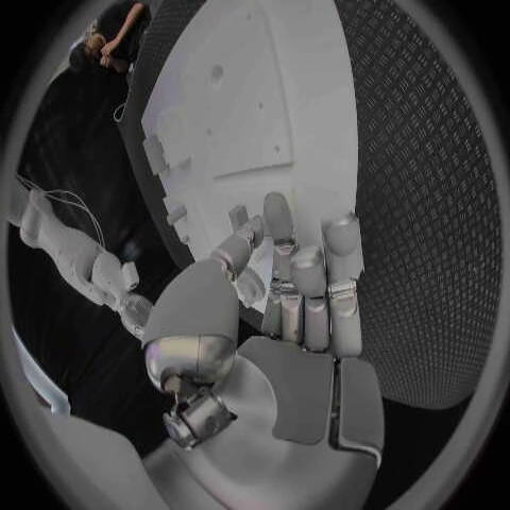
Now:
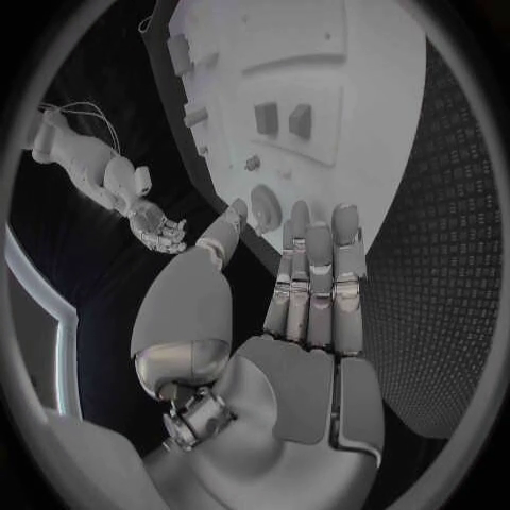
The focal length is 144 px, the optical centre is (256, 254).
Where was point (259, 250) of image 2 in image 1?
[250, 317]
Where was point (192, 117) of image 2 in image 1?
[174, 215]
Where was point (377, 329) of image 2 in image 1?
[370, 349]
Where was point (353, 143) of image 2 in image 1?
[308, 225]
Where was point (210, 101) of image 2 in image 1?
[188, 200]
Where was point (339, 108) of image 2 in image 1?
[293, 203]
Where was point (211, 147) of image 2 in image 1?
[193, 238]
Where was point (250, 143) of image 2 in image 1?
[228, 235]
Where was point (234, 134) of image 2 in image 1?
[212, 228]
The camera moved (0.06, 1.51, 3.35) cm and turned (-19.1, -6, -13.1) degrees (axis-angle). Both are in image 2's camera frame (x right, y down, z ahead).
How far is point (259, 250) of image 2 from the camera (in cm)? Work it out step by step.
Match in image 1: (250, 317)
Lens distortion: too large to triangulate
Depth by eye ≈ 38.7 cm
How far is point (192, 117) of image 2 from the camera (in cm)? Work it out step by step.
Match in image 1: (174, 215)
Lens distortion: too large to triangulate
Depth by eye ≈ 16.8 cm
